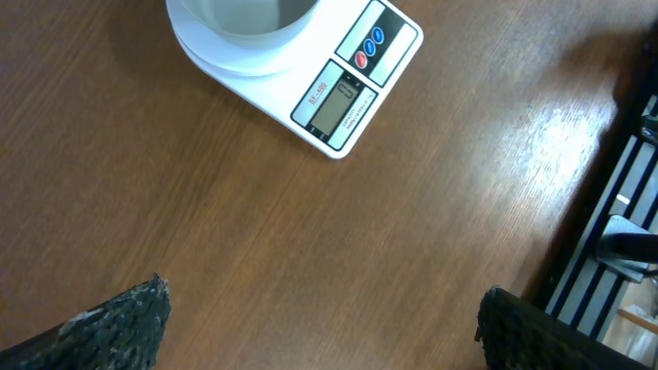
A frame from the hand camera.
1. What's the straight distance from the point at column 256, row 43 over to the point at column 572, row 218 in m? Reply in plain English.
It's about 0.340 m.
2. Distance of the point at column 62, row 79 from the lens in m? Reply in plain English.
I'd estimate 0.316 m.
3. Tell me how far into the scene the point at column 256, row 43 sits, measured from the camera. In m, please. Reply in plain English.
Close to 0.259 m.
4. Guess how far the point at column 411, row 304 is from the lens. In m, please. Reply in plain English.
About 0.316 m from the camera.
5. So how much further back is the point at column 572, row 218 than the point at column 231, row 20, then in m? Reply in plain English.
Something like 0.048 m.
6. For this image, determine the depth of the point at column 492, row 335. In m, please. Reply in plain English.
About 0.093 m.
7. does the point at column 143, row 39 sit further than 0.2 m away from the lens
yes
